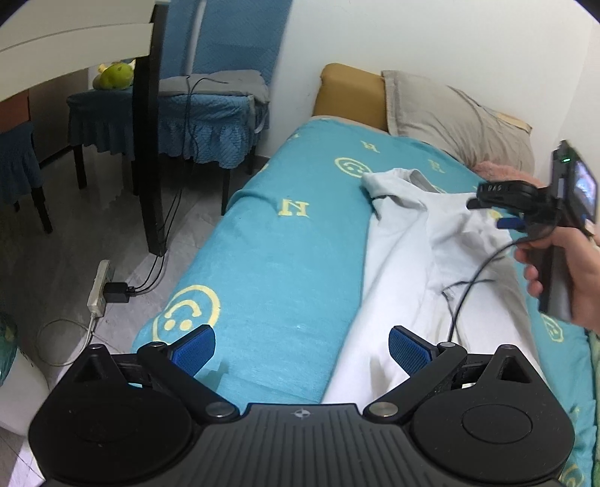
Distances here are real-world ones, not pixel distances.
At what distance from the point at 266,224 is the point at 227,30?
101.0 centimetres

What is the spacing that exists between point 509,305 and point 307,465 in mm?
365

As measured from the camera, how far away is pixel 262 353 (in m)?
0.209

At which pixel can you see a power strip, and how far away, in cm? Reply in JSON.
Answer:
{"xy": [99, 288], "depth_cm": 56.7}

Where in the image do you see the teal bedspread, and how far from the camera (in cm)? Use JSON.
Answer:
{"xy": [270, 255], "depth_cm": 29.4}

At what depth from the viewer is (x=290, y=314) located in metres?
0.242

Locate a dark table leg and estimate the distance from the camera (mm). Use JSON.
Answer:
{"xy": [149, 149], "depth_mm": 535}

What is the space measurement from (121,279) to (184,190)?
1.541ft

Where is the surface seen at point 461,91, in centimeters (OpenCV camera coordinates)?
(58.1, -62.4, 75.8)

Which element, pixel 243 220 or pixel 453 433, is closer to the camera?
pixel 453 433

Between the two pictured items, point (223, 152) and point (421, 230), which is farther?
point (223, 152)

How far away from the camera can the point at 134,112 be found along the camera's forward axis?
0.460 meters

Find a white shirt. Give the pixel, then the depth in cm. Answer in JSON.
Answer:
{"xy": [419, 262], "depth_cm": 29.4}

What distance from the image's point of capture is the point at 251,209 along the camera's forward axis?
1.181 feet

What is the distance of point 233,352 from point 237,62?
111.3 centimetres

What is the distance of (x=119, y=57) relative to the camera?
1.012 feet

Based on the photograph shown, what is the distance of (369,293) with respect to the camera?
25.7cm

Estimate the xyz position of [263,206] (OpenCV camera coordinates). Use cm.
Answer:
(-5.1, -7.4, 36.4)

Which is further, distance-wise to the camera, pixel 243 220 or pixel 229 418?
pixel 243 220

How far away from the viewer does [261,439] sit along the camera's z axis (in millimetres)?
50

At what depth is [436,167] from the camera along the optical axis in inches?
26.38
